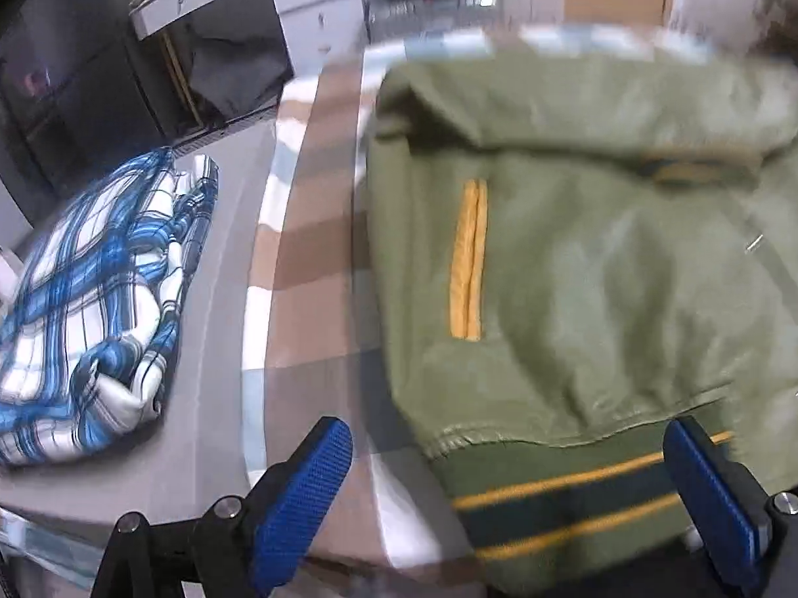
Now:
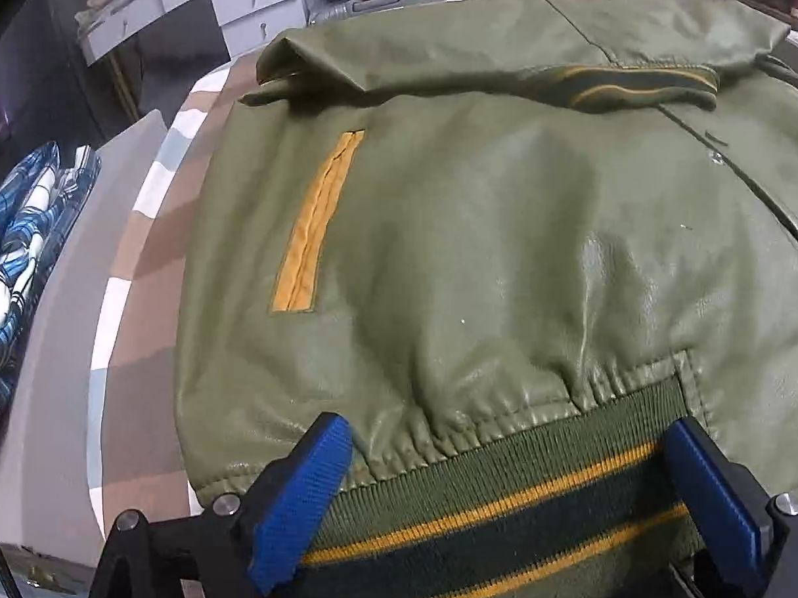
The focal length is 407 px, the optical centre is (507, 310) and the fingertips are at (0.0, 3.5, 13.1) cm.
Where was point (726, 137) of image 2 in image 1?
[764, 218]
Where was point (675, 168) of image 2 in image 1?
[725, 244]
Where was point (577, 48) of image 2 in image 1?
[651, 118]
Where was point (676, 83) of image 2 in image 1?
[728, 162]
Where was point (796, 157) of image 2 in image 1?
out of view
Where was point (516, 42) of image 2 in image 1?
[603, 106]
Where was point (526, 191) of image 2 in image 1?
[622, 254]
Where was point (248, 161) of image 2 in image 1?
[399, 201]
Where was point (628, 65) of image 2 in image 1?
[692, 144]
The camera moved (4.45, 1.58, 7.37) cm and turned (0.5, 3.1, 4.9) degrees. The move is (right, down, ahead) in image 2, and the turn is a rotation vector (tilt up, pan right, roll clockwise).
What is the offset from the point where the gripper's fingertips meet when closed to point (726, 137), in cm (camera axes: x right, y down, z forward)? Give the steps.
In image 1: (764, 218)
Lens distortion: too large to triangulate
Estimated depth ≈ 21.4 cm
Right of the camera ≈ 13.9 cm
Down from the camera ≈ -11.0 cm
Offset = (right, down, depth) - fingertips = (13.9, -11.0, 21.4) - (0.0, 3.5, 13.1) = (13.9, -14.5, 8.3) cm
Would the fingertips close on that exact spot? no
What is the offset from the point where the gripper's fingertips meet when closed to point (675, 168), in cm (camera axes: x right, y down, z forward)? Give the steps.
In image 1: (725, 244)
Lens distortion: significant, but it mostly cancels in the depth
Without the rotation = (725, 244) rotated by (-0.5, -3.1, -4.9) degrees = (691, 232)
Shift in y = 232 - 168 = 64 px
Pixels from centre = 232 - 310 = -78 px
Depth = (focal length · move down - pixels from centre · move ahead) / shift = (407 · 1.58 - (-78) · 7.37) / 64 = (643.06 - (-574.86)) / 64 = 1217.92 / 64 = 19.0 cm
Right of the camera ≈ 8.8 cm
Down from the camera ≈ -7.5 cm
Offset = (right, down, depth) - fingertips = (8.8, -7.5, 19.0) - (0.0, 3.5, 13.1) = (8.8, -11.0, 5.9) cm
Would the fingertips close on that exact spot? no
